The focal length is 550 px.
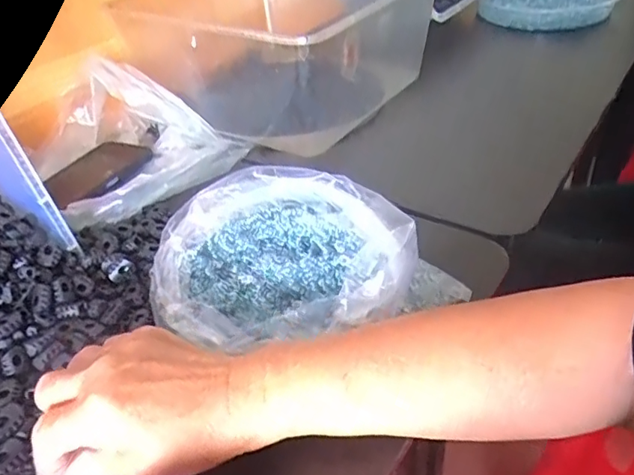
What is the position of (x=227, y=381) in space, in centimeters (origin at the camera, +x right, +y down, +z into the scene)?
(-4.9, 7.8, 30.0)

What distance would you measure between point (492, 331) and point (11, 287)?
338 millimetres

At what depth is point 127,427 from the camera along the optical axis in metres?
0.274

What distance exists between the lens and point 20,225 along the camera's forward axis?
42.2 centimetres

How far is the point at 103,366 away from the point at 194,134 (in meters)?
0.372

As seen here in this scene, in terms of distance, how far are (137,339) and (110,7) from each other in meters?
0.456

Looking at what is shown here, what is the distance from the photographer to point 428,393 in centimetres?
30.6

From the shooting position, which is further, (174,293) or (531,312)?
(174,293)

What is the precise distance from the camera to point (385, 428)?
31.1 cm

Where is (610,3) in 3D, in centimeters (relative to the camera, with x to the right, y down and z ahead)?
(45.2, -36.1, 84.3)

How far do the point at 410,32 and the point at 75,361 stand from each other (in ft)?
1.903

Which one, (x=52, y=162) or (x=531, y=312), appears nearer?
(x=531, y=312)

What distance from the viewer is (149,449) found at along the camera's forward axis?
0.907ft

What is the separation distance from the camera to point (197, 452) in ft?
0.930

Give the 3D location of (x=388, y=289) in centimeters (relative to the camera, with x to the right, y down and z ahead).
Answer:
(4.9, 3.6, 38.1)

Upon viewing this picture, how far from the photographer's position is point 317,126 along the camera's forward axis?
2.032 feet

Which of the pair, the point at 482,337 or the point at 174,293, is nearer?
the point at 482,337

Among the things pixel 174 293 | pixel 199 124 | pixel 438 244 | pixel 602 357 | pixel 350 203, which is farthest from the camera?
pixel 199 124

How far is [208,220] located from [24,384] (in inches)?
6.80

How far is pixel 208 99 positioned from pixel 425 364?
450 millimetres

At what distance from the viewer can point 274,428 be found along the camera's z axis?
294 mm

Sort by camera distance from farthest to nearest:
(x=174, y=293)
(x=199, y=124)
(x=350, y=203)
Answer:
1. (x=199, y=124)
2. (x=350, y=203)
3. (x=174, y=293)

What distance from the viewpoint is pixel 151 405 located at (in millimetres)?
279
